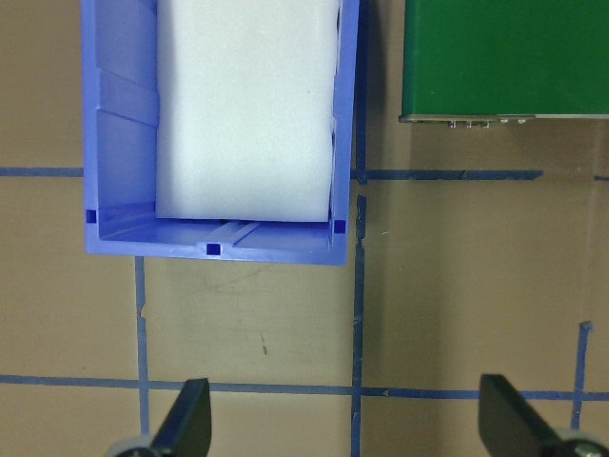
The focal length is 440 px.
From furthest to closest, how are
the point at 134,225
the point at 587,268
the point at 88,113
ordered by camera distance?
the point at 587,268
the point at 134,225
the point at 88,113

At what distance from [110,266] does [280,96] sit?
10.22 inches

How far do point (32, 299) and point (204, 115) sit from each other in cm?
28.9

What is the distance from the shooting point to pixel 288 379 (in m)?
0.48

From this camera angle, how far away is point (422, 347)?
1.544 feet

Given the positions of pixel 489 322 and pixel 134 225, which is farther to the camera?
pixel 489 322

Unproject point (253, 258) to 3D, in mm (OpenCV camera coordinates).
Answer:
(-41, 22, 333)

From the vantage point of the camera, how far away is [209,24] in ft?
1.35

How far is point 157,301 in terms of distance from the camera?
0.48 metres

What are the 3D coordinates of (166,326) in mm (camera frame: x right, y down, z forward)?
(-157, 107, 486)

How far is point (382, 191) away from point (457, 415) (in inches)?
10.13

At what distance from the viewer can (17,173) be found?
1.553ft

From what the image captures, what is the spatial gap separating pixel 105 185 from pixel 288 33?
0.21m

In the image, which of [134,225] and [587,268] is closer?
[134,225]

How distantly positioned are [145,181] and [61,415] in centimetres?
30.9

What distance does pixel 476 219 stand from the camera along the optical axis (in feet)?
1.47

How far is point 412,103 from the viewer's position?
1.204 feet

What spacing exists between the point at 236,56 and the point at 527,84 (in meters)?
0.26

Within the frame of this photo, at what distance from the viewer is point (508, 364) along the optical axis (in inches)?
18.39

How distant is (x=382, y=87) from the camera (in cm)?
43.8

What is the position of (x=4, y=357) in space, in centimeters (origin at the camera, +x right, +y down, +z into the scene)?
(-35.0, 14.8, 50.4)

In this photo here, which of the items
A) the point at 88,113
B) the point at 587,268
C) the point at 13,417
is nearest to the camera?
the point at 88,113

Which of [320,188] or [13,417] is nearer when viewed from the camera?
[320,188]
